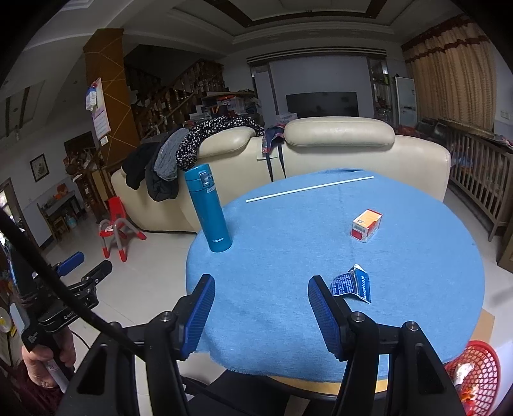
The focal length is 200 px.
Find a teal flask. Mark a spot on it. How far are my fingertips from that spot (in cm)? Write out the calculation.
Where the fingertips would meet: at (261, 280), depth ≈ 12.9 cm
Teal flask: at (209, 208), depth ≈ 44.7 cm
Ahead = object depth - fingertip depth = 44.7 - 12.9 = 31.8 cm
Right of the fingertips ≈ -11.6 cm
Down from the fingertips ≈ -7.7 cm
Total distance = sqrt(ahead^2 + right^2 + down^2) = sqrt(31.8^2 + (-11.6)^2 + (-7.7)^2) = 34.7 cm
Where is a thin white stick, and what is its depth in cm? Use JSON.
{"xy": [309, 188], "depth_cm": 74.6}
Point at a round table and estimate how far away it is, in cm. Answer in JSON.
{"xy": [288, 256], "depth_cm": 45.1}
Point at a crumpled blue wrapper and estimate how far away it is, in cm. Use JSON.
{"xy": [352, 284], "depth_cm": 31.8}
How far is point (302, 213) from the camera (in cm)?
60.1
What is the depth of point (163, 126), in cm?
251.1
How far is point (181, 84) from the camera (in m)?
2.75
